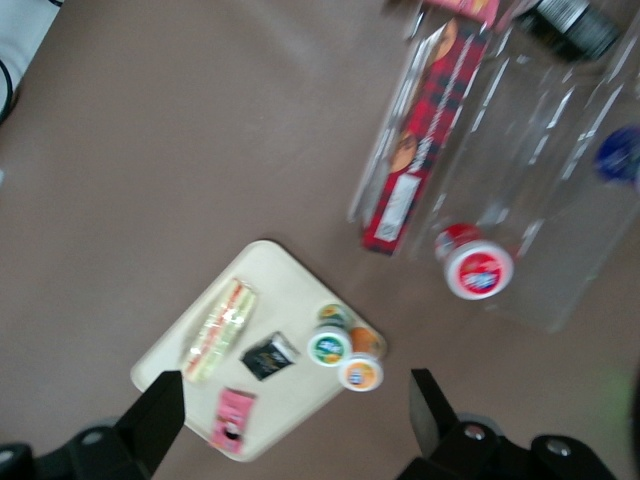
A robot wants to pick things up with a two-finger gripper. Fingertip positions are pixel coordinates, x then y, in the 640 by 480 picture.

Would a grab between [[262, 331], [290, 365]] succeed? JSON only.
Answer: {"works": true}

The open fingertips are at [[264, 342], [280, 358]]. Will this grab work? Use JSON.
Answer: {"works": false, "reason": "too_narrow"}

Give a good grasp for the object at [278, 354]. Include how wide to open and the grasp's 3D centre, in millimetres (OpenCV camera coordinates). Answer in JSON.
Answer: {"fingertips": [[256, 331], [283, 373]], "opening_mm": 86, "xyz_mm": [-87, 179, 615]}

